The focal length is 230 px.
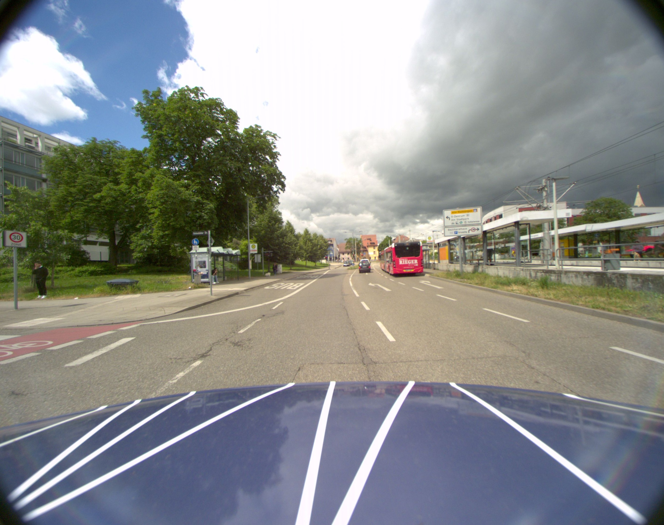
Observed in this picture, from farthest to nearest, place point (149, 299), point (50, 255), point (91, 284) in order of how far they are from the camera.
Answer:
1. point (91, 284)
2. point (50, 255)
3. point (149, 299)

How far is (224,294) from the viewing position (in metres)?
12.7

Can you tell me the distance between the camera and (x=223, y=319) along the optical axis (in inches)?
303

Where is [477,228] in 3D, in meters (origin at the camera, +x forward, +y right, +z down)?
(15.90, 9.81, -2.52)

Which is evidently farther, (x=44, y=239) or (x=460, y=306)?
(x=44, y=239)

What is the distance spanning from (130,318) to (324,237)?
62495 millimetres

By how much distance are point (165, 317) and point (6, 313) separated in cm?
675

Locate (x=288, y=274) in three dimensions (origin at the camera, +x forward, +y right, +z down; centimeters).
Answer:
(3017, -579, 127)

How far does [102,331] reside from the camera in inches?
254

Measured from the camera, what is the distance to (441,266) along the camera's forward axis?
2575 centimetres

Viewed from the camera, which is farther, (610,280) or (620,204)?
(620,204)

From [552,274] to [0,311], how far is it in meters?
22.9

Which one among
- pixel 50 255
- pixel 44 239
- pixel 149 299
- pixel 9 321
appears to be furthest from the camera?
pixel 50 255

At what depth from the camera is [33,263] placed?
491 inches

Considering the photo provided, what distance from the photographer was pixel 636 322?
515 centimetres

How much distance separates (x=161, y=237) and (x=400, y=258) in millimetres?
21467

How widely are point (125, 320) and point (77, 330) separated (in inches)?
43.1

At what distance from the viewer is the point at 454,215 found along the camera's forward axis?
1637 cm

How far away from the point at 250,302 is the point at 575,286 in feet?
43.9

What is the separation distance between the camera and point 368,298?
1139 centimetres

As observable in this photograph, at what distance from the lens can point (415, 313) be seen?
25.0 ft

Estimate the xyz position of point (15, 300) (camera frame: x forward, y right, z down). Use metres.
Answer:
(11.71, -15.97, 1.75)

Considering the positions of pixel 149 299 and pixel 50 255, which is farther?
pixel 50 255
